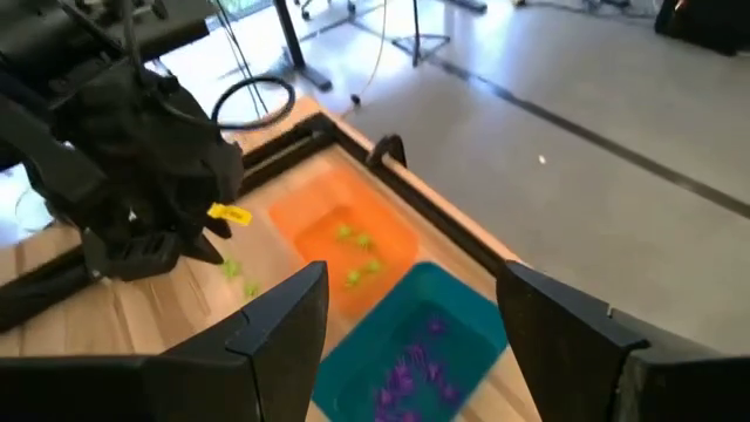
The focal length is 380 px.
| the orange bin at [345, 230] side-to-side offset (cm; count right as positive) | -6.5 |
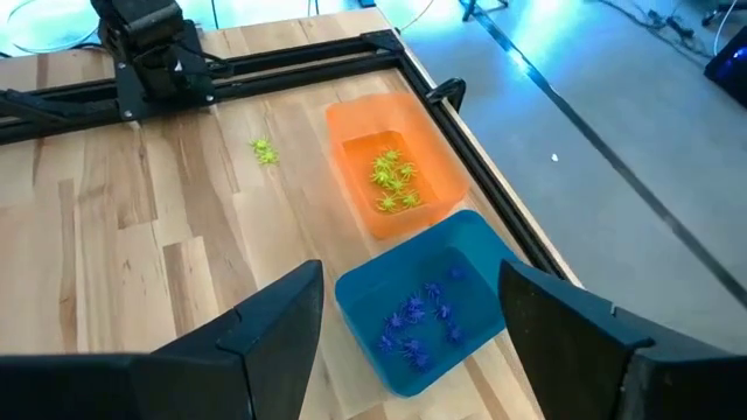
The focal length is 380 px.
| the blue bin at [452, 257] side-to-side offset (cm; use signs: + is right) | 7.6 |
